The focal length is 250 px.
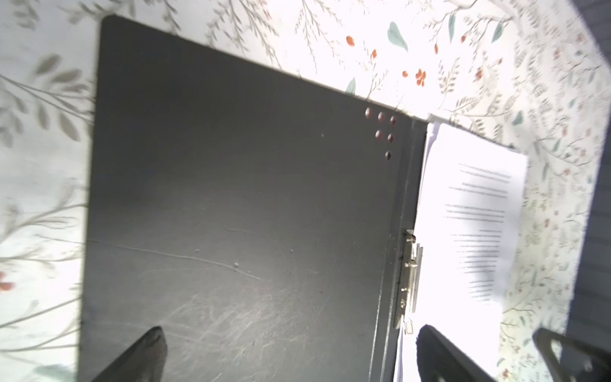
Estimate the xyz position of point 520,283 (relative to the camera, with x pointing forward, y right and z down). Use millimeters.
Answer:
(436, 351, 142)

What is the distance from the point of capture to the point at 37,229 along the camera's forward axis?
121 millimetres

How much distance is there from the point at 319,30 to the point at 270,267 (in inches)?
6.79

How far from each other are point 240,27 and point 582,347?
40.0cm

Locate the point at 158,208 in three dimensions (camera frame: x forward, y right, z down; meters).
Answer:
(0.148, -0.088, 0.010)

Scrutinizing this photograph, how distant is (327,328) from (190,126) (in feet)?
0.62

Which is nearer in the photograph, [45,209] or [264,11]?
[45,209]

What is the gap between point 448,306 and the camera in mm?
317

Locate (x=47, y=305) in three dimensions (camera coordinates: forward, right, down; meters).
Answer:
(0.125, -0.136, 0.056)

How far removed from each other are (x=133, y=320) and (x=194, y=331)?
0.04 meters

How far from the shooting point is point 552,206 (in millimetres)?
474

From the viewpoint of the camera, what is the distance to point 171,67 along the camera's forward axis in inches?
5.76

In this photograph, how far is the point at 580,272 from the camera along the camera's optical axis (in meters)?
0.62

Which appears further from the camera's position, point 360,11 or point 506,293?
point 506,293

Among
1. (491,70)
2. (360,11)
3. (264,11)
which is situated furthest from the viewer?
(491,70)

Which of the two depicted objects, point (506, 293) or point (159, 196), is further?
point (506, 293)

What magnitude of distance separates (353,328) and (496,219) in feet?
0.87

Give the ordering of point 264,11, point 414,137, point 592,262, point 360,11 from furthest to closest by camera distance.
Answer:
1. point 592,262
2. point 414,137
3. point 360,11
4. point 264,11

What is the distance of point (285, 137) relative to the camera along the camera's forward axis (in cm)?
18.9

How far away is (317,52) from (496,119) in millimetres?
279

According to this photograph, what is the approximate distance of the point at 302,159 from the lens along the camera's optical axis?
0.20 meters

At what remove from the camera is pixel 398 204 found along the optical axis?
25.8 cm

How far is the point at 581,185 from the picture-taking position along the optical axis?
1.763ft
